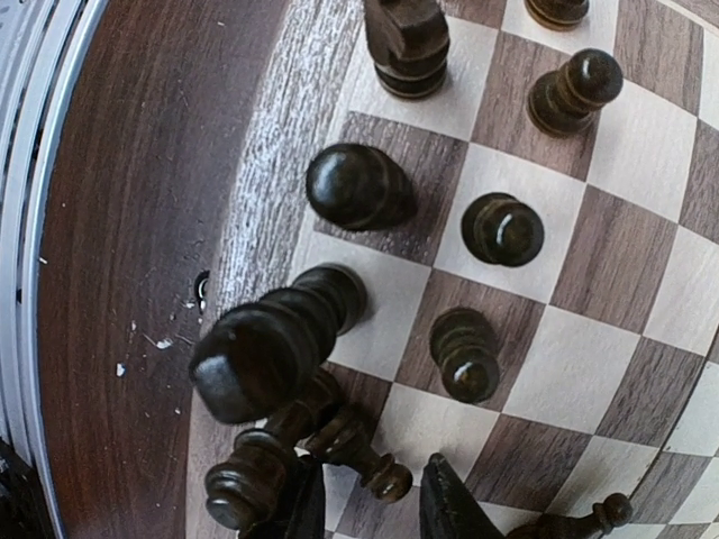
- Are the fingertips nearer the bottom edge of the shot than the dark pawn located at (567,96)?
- yes
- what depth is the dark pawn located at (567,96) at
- 59 mm
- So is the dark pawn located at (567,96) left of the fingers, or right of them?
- right
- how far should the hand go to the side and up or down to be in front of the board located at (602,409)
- 63 mm to the right and 17 mm up
